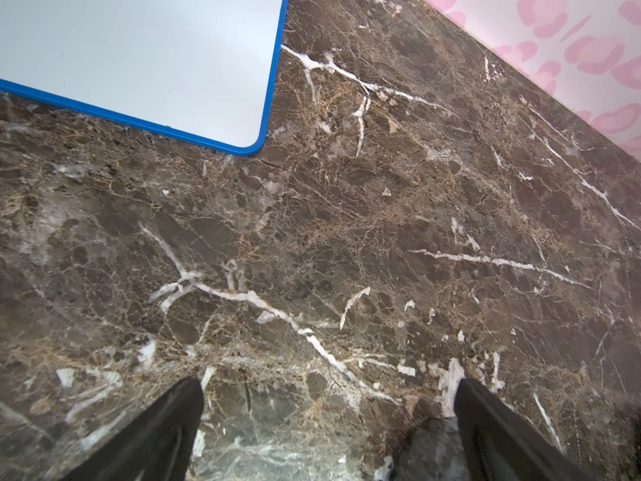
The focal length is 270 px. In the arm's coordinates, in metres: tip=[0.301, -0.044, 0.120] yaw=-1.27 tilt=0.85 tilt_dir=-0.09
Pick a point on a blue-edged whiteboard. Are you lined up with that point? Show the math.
Blue-edged whiteboard: pixel (166, 67)
Going straight down, the gripper lands at: (267, 361)
Error right in the picture ≈ -0.092 m
Error up in the picture ≈ 0.204 m
Picture right, in the arm's axes = (cos(yaw), sin(yaw)) = (cos(-1.27), sin(-1.27)) = (0.296, -0.955)
Picture up, in the arm's axes = (-sin(yaw), cos(yaw)) = (0.955, 0.296)
Move = error right × picture right + error up × picture up = -0.092 × (0.296, -0.955) + 0.204 × (0.955, 0.296) = (0.168, 0.148) m
Goal = tip + move = (0.301, -0.044) + (0.168, 0.148) = (0.469, 0.104) m
Length of the move = √(0.168² + 0.148²) = 0.224 m
Lined up (within 0.02 m)? 0.224 ≥ 0.02, so no
